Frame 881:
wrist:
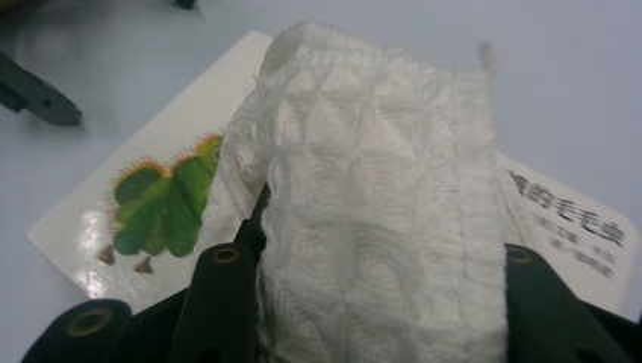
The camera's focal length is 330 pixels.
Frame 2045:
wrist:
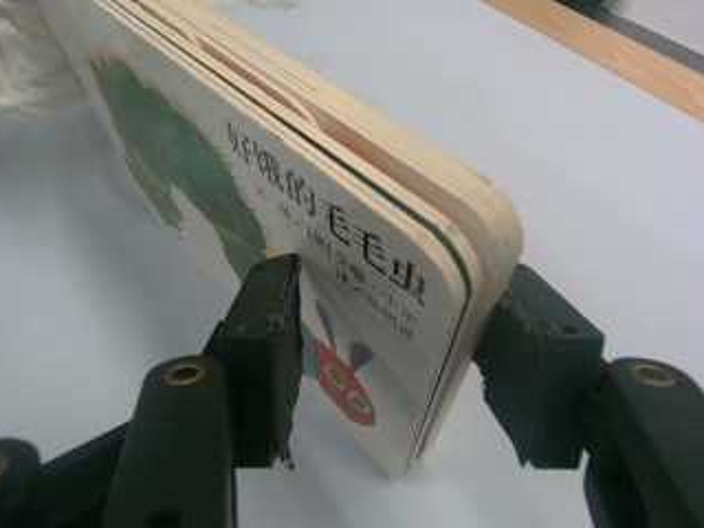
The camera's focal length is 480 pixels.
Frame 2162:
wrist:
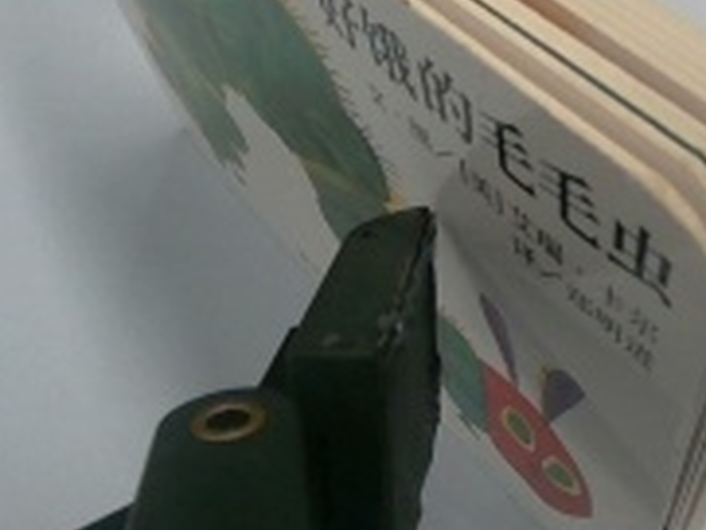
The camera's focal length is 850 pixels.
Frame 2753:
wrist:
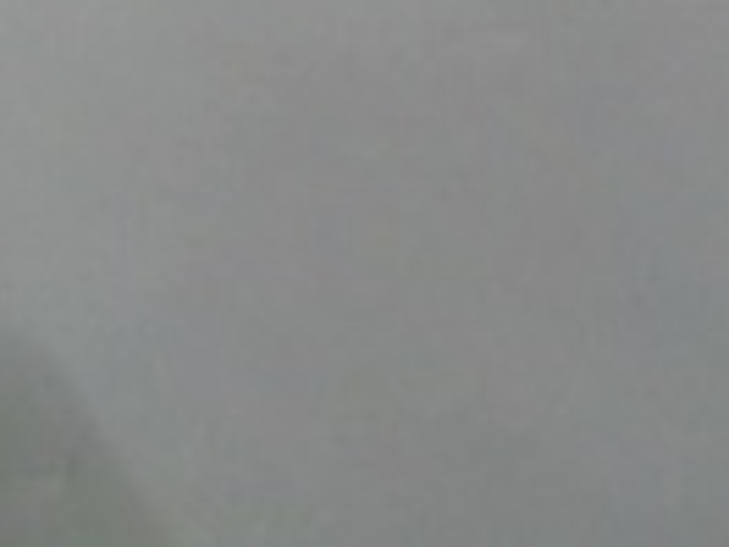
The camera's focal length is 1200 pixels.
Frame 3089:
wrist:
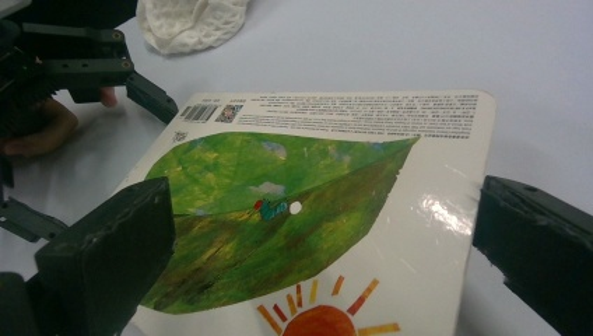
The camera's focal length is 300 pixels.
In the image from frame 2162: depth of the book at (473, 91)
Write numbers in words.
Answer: seventy-five millimetres
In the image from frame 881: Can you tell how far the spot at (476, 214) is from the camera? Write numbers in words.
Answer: sixty-seven millimetres
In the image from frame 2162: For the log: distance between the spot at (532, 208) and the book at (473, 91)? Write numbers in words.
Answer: twelve millimetres
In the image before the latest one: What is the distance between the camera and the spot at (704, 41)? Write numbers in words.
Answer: one hundred twenty-three millimetres
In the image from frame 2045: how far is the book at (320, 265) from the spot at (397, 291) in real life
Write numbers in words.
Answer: twenty-one millimetres
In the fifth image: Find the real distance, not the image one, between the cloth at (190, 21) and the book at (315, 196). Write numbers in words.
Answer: two hundred forty-two millimetres
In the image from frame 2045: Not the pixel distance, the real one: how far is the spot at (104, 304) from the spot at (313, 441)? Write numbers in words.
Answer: one hundred eleven millimetres
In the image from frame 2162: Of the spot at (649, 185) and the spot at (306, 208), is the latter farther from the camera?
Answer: yes
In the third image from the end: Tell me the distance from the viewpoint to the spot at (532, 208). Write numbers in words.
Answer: seventy-eight millimetres
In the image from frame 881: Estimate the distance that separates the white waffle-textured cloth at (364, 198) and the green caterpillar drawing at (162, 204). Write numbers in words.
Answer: eighty-six millimetres
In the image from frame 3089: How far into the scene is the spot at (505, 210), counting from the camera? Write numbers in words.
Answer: seventy-four millimetres
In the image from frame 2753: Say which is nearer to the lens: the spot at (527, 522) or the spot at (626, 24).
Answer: the spot at (527, 522)
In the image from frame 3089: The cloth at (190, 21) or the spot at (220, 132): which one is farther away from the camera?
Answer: the cloth at (190, 21)
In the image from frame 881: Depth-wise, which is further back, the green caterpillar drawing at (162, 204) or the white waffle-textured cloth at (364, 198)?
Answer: the green caterpillar drawing
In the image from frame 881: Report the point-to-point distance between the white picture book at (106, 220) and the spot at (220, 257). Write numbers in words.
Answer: sixty-nine millimetres
